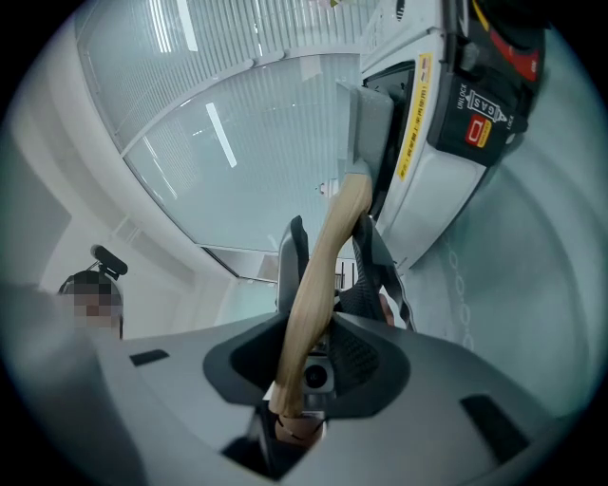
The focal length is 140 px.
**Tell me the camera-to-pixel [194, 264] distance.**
About 2039mm

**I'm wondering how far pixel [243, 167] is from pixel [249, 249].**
About 792mm

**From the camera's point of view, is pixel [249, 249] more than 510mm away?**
Yes

